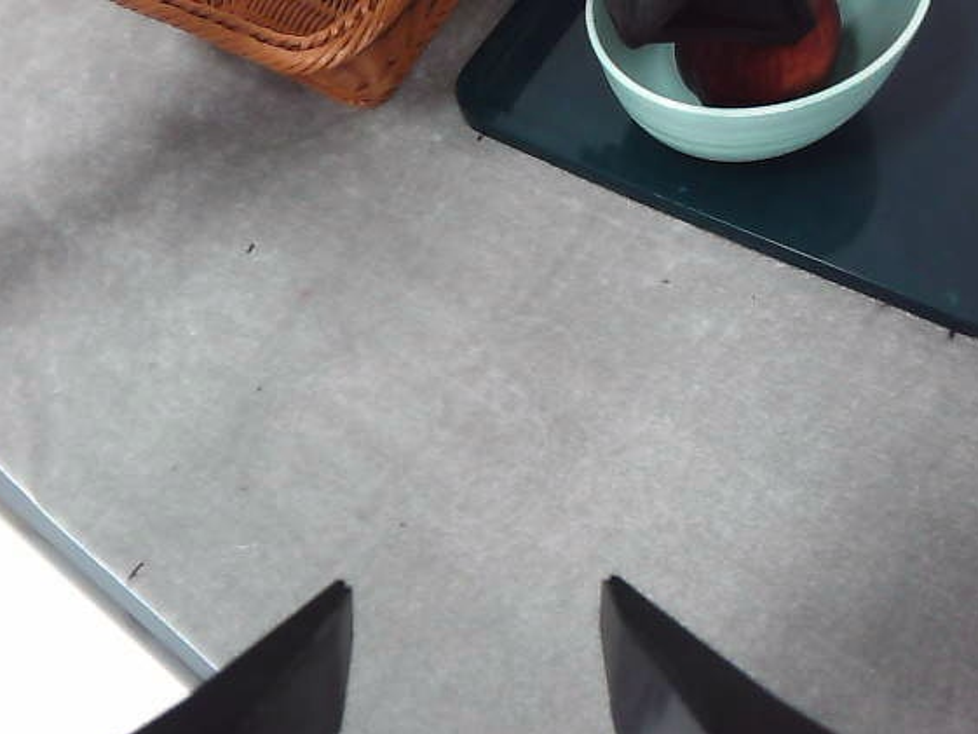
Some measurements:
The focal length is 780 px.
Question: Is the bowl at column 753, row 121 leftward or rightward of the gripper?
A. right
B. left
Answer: A

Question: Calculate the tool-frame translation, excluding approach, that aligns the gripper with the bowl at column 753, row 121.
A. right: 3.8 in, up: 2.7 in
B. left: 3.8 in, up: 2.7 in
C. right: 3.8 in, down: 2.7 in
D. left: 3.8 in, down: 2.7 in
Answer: A

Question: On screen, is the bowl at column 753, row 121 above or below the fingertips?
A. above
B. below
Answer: A

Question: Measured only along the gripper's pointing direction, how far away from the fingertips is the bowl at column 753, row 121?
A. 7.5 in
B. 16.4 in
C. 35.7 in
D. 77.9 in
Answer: A

